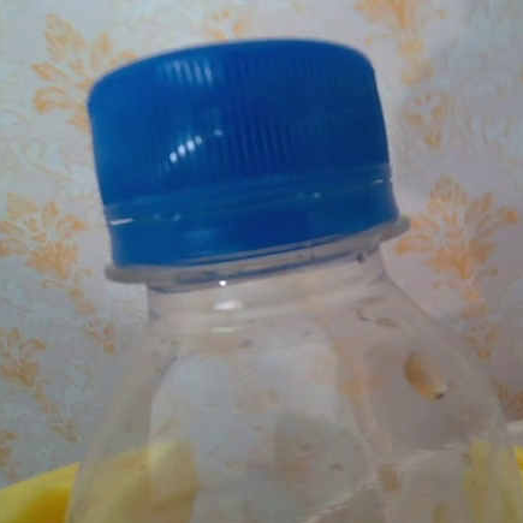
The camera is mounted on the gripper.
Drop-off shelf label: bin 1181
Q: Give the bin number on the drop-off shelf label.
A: The drop-off shelf label gives bin 1181.
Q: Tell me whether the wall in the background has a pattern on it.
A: Yes, it does.
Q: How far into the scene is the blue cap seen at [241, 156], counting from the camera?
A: It's roughly 7.0 centimetres from the lens.
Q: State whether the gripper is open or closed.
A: No gripper can be seen in the photo, so I can't tell whether it is open or closed.
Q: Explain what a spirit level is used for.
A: A spirit level is used to check whether a surface is perfectly horizontal or vertical.
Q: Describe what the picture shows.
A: A close-up of the top of a clear plastic bottle with a blue screw cap, in front of patterned wallpaper with something yellow low in the background.
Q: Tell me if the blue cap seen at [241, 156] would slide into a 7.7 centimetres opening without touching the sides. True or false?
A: True
